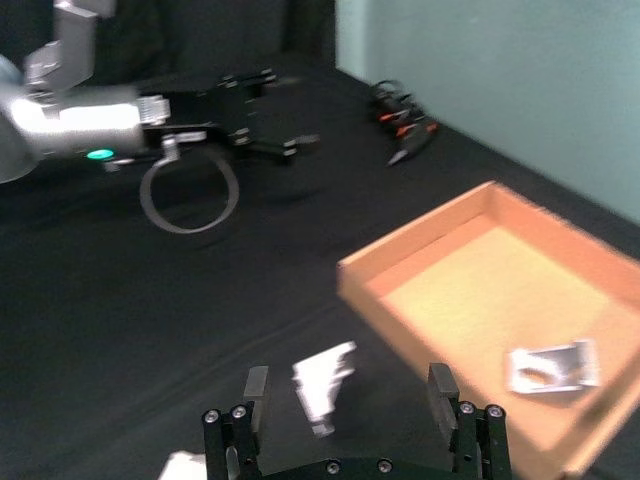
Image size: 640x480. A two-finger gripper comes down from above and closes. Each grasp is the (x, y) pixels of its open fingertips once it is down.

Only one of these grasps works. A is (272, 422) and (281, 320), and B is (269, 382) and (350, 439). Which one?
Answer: B

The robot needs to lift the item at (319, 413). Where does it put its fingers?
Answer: [[279, 390], [351, 399]]

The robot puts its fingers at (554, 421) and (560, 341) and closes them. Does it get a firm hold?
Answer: Yes

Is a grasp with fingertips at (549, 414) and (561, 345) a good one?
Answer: Yes

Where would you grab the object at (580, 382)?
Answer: [[548, 417], [561, 342]]

